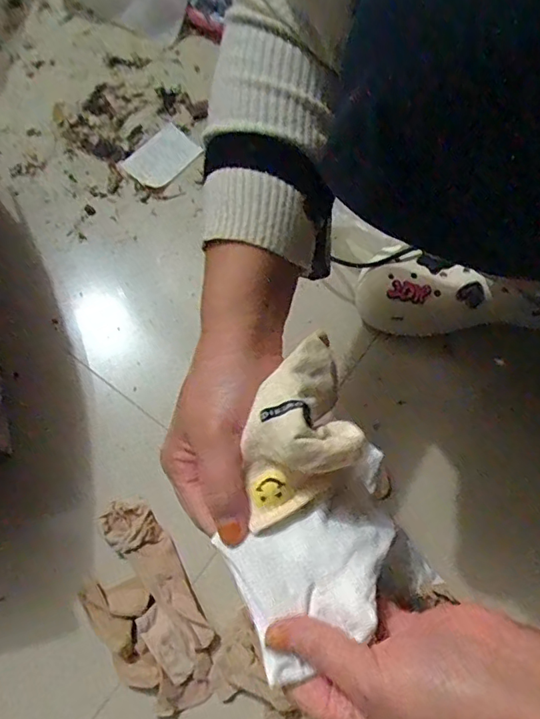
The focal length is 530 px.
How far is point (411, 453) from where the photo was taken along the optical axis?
21.46 inches

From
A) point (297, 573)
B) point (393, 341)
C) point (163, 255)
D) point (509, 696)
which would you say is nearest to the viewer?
point (509, 696)

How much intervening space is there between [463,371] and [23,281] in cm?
49.1

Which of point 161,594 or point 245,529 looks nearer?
point 245,529

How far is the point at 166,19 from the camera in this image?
658 millimetres

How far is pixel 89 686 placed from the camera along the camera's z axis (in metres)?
0.457

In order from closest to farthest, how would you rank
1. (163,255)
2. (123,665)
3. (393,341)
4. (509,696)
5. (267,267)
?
(509,696)
(267,267)
(123,665)
(393,341)
(163,255)

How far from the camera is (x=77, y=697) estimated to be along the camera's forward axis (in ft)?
1.493

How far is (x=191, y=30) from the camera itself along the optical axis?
72.1 centimetres

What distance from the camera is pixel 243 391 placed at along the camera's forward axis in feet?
0.945

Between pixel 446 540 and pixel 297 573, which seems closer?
pixel 297 573

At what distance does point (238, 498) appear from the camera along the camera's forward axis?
0.929 ft

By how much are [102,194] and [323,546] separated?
1.682 ft

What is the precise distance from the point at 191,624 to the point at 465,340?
0.386 meters

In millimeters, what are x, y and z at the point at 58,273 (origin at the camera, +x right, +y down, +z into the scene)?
(-244, -99, 612)

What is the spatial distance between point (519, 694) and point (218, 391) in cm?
18.7

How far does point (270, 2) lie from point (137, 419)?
0.382 m

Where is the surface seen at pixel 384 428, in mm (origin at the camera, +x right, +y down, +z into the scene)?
(119, 72, 551)

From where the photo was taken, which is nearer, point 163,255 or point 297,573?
point 297,573

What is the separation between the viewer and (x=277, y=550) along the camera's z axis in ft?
0.916

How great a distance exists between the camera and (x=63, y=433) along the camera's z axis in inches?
20.86

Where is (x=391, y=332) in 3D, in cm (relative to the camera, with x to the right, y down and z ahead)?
(12.9, -2.9, 56.4)

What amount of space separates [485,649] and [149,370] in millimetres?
425
